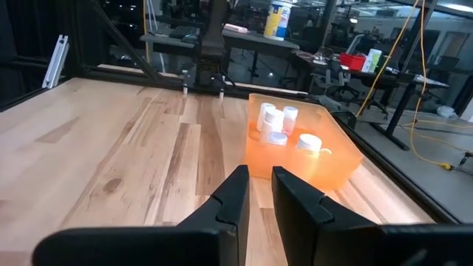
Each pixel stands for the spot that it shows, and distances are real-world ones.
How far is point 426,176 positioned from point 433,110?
98.66 inches

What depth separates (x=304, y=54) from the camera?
2.792 metres

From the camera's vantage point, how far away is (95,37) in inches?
26.86

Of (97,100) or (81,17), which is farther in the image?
(81,17)

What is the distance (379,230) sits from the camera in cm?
3.7

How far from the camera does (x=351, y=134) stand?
60.9 centimetres

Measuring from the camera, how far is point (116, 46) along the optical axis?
0.744 meters

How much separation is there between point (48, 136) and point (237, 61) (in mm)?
3125

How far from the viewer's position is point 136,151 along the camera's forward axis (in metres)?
0.400

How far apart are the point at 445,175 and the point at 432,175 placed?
0.571 ft

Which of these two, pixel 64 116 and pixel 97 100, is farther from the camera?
pixel 97 100

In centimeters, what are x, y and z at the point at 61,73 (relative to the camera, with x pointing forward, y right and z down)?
(65.0, -49.1, -16.5)

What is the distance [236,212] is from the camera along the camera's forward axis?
2.55 inches

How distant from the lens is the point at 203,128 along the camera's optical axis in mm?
522

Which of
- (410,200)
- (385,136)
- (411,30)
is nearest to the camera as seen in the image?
(410,200)

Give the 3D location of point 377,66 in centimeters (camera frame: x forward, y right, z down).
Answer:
(256.7, 148.6, -72.9)

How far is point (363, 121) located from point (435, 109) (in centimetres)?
174.9
